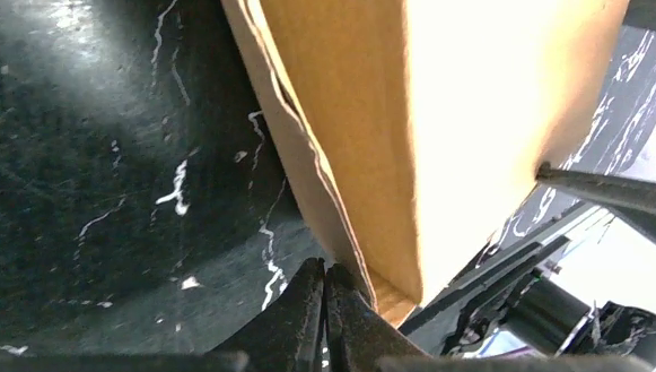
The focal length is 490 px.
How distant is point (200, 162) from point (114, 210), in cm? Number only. 2.4
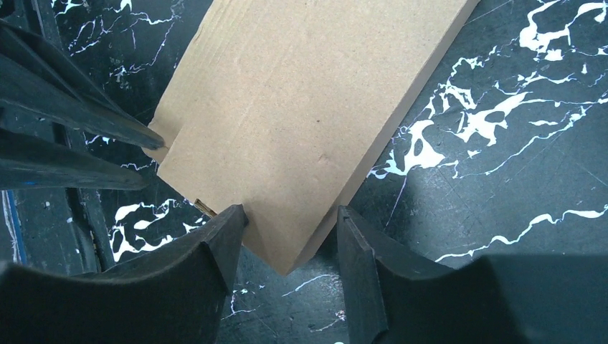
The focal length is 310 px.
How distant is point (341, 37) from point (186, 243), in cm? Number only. 11.0
